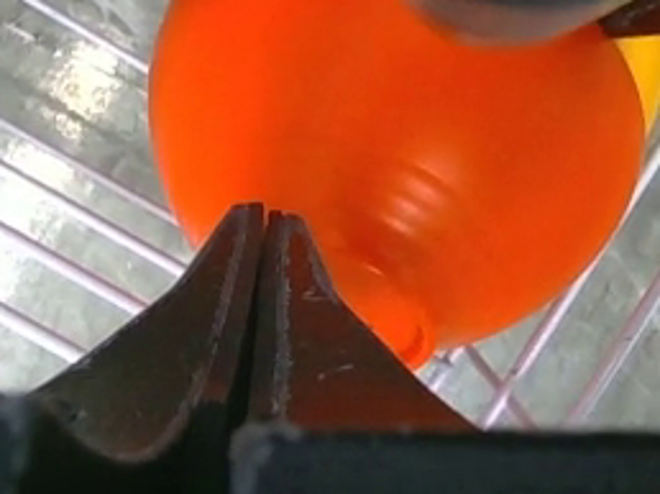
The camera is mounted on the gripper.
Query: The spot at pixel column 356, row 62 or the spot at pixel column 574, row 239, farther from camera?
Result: the spot at pixel column 574, row 239
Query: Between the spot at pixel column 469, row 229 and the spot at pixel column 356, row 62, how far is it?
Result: 38 millimeters
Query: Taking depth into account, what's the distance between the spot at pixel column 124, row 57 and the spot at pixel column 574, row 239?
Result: 136 millimeters
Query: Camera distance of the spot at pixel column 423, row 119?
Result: 177 millimeters
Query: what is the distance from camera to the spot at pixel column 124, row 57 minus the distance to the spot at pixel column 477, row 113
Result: 92 millimeters
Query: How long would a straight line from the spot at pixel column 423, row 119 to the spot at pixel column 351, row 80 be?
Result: 14 millimeters
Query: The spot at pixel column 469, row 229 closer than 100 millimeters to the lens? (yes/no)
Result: no
